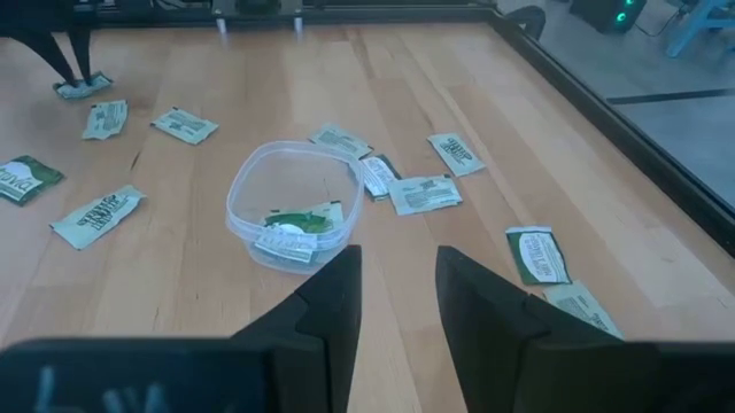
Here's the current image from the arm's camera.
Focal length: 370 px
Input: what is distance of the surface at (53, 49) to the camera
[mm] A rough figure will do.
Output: 359 millimeters
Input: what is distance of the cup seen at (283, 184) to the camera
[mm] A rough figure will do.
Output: 322 millimeters
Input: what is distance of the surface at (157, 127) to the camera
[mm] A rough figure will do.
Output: 364 millimeters
